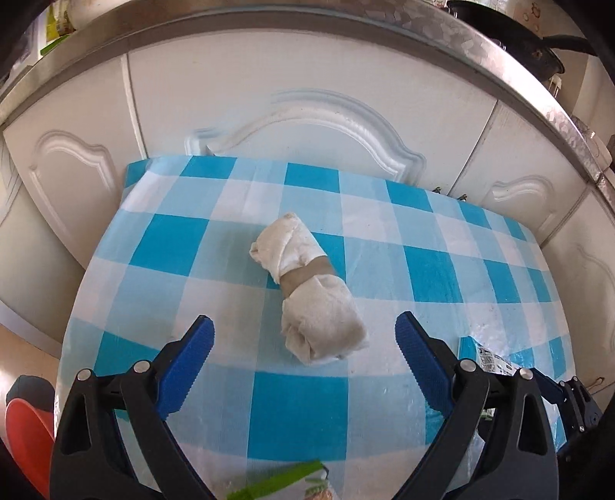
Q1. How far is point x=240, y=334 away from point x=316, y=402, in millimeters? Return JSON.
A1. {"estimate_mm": 63}

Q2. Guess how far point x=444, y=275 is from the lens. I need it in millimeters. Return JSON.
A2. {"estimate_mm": 187}

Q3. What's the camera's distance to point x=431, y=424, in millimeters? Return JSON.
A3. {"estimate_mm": 110}

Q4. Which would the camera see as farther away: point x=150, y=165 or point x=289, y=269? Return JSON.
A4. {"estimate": "point x=150, y=165"}

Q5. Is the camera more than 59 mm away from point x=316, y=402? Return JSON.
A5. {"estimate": true}

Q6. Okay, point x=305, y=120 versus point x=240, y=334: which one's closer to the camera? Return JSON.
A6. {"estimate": "point x=240, y=334"}

